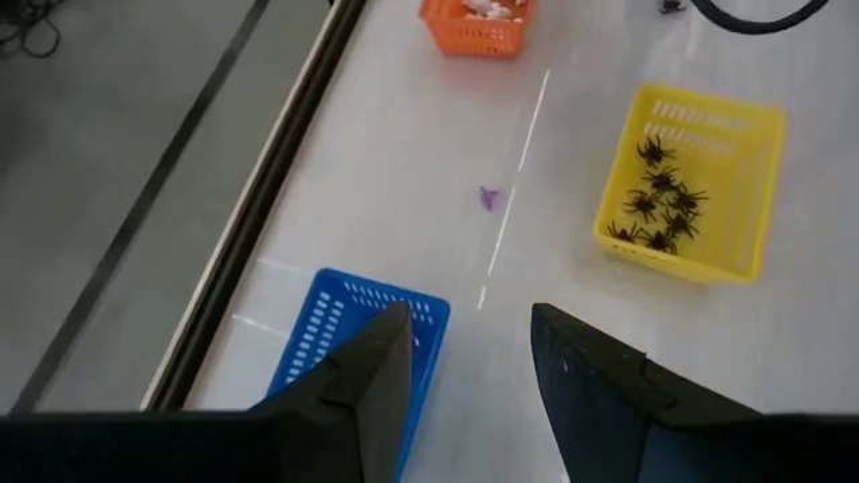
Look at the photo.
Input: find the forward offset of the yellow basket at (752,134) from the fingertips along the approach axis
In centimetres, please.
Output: about 26.9 centimetres
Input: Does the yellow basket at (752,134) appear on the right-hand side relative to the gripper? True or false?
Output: true
